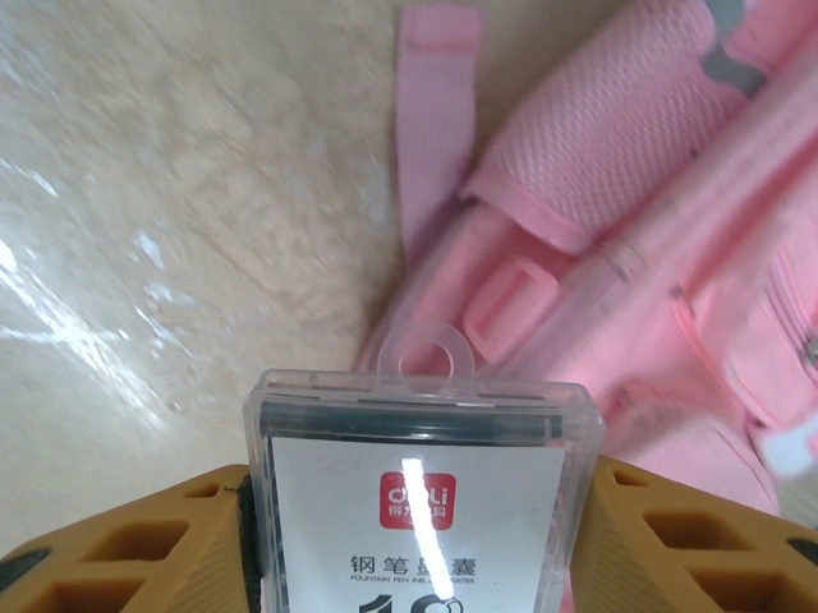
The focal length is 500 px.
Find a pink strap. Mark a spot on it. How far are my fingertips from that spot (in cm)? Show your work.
Where the fingertips would meet: at (415, 492), depth ≈ 9.3 cm
Pink strap: at (439, 35), depth ≈ 15.3 cm
Ahead = object depth - fingertip depth = 15.3 - 9.3 = 6.0 cm
Right of the fingertips ≈ 0.9 cm
Down from the fingertips ≈ -11.8 cm
Straight-line distance = √(ahead² + right² + down²) = √(6.0² + 0.9² + (-11.8)²) = 13.3 cm
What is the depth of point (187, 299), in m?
0.17
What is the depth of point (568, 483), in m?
0.08
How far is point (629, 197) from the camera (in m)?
0.16
